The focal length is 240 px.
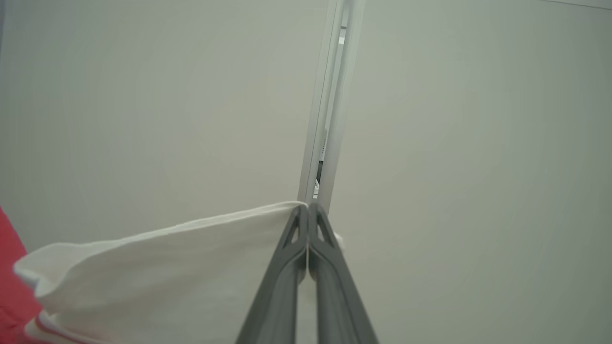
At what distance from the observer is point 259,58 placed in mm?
504

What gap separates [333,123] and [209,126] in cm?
26.8

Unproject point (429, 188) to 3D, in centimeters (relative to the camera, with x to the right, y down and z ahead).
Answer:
(26.3, -0.7, 49.5)

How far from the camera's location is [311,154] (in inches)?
20.90

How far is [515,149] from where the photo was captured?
0.447 meters

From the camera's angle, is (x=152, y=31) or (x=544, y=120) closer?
(x=544, y=120)

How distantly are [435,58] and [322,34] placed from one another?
23.2 cm

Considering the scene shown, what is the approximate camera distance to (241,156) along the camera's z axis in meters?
0.522

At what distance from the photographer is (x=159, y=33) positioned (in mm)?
502

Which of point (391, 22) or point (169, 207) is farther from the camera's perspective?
point (169, 207)

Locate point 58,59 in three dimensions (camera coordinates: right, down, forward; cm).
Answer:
(-56.1, -29.9, 50.4)

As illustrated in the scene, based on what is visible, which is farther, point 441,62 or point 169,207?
point 169,207

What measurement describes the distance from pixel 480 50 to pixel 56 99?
2.991 feet

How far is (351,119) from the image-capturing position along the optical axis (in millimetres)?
512

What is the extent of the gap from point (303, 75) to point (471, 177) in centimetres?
40.6

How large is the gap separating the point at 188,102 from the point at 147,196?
22.7cm

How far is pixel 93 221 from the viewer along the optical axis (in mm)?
542

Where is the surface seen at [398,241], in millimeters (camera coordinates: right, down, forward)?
(206, 111, 517)

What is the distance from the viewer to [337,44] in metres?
0.470

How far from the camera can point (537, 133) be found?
435 millimetres

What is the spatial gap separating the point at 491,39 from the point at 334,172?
39.3 centimetres
